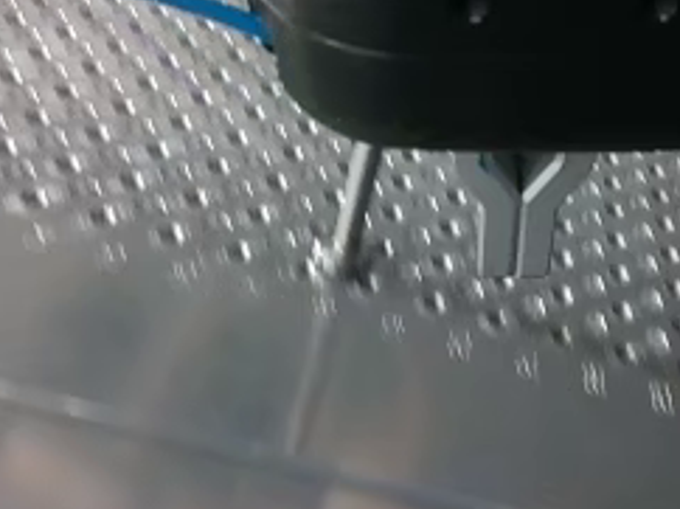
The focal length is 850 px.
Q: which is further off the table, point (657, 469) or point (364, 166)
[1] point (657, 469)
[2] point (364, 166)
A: 2
